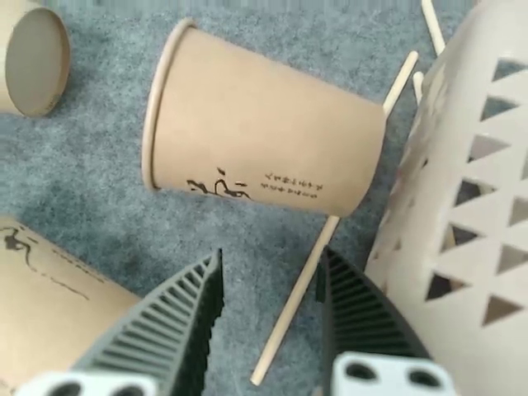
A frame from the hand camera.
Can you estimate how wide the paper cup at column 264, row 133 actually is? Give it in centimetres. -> 5.6 centimetres.
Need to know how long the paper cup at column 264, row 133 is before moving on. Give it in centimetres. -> 8.6 centimetres.
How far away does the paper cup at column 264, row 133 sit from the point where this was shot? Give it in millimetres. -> 136 millimetres.
